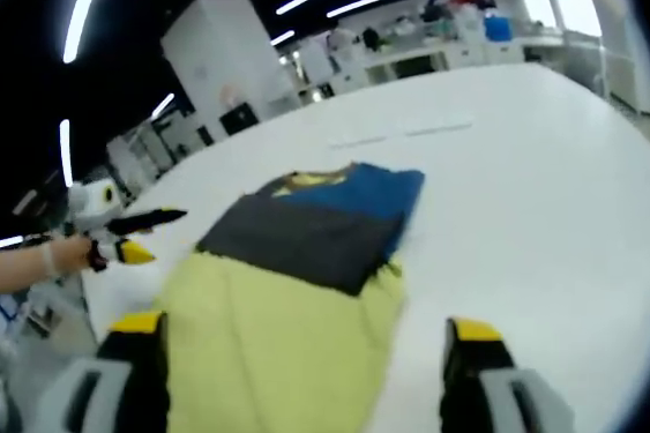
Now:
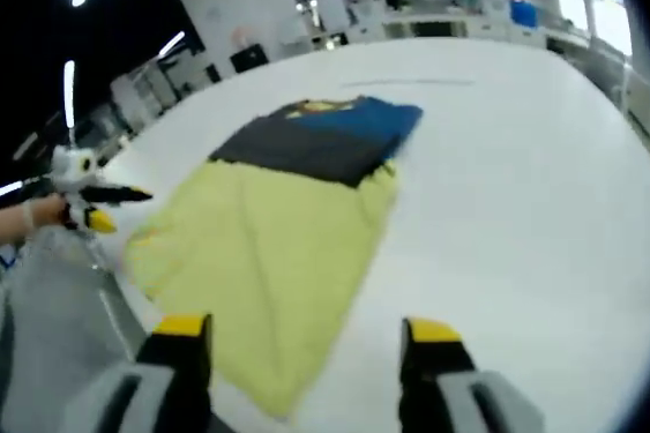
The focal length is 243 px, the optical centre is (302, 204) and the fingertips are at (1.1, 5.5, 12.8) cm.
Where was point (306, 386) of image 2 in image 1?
out of view
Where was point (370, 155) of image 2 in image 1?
[370, 248]
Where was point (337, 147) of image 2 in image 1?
[332, 238]
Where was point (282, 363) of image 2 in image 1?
out of view
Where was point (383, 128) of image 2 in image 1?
[383, 207]
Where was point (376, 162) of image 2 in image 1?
[379, 258]
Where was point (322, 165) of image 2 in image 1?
[318, 265]
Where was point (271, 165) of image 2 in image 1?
[261, 264]
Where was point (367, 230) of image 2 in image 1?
[373, 351]
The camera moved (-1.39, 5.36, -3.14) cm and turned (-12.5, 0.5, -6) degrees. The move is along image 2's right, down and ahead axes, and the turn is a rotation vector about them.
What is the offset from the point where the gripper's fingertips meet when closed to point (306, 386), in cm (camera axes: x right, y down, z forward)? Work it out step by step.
In image 1: out of view, so can't triangulate
Estimated depth ≈ 12.2 cm
Right of the camera ≈ 0.3 cm
Down from the camera ≈ 11.6 cm
From the fingertips = (right, down, depth) − fingertips = (0.3, 11.6, 12.2) − (1.1, 5.5, 12.8) = (-0.8, 6.1, -0.6) cm
Between the fingers? no
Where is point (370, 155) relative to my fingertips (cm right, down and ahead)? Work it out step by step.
In image 1: (370, 248)
Lens distortion: too large to triangulate
Estimated depth ≈ 25.2 cm
Right of the camera ≈ 7.3 cm
Down from the camera ≈ -5.3 cm
From the fingertips = (right, down, depth) − fingertips = (7.3, -5.3, 25.2) − (1.1, 5.5, 12.8) = (6.2, -10.8, 12.4) cm
Between the fingers? no
